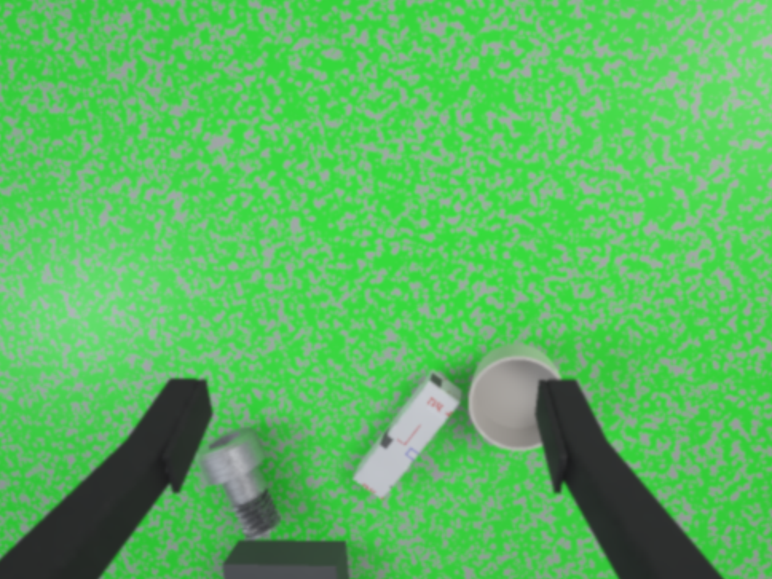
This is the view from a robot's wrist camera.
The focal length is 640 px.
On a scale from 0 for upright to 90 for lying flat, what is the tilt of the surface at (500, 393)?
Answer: about 90°
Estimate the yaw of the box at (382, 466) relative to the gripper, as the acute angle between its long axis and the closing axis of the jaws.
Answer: about 54°
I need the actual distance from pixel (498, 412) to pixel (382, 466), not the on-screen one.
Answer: about 2.4 inches
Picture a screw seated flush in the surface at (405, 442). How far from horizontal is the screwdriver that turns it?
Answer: about 90°
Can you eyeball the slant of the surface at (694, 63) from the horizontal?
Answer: about 0°
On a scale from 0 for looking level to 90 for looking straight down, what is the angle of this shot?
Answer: about 76°
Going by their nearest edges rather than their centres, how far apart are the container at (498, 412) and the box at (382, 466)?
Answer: about 0.2 inches
